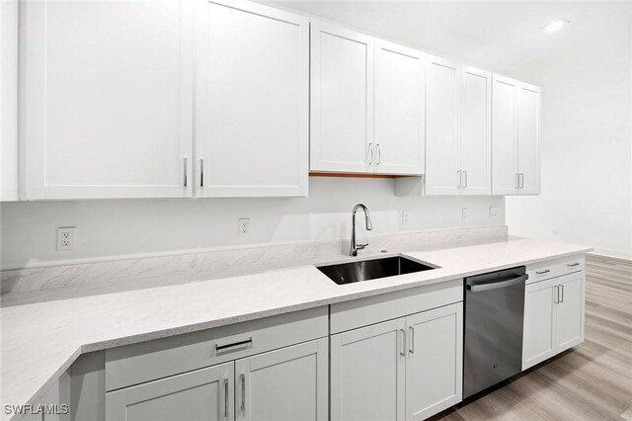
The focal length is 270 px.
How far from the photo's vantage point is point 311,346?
1.21 m

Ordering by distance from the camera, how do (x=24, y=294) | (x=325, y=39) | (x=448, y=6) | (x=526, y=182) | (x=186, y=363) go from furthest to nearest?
1. (x=526, y=182)
2. (x=448, y=6)
3. (x=325, y=39)
4. (x=24, y=294)
5. (x=186, y=363)

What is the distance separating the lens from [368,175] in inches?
81.9

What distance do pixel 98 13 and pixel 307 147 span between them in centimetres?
109

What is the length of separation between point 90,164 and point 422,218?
7.60ft

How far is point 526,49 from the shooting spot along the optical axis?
101 inches

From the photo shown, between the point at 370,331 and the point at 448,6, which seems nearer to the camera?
the point at 370,331

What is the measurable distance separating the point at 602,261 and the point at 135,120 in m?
7.27

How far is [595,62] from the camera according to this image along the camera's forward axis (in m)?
2.95

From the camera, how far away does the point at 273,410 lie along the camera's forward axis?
1146 mm

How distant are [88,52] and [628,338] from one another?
4.48 m

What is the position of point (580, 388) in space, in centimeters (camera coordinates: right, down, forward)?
(185, 125, 188)

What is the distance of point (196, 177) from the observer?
132 cm

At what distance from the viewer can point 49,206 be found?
4.37ft

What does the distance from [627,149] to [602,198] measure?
95cm

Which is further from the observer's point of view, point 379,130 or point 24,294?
point 379,130

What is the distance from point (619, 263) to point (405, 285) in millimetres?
6041

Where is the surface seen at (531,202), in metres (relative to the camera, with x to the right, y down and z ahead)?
(5.18, -0.20, 6.43)

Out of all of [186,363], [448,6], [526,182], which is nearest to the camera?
[186,363]

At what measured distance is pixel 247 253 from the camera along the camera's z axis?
1.73m

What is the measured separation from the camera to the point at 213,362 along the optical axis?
1.05m

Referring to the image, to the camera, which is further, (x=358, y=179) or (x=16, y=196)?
(x=358, y=179)

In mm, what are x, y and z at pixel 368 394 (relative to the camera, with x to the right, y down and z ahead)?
(266, 929, 1350)
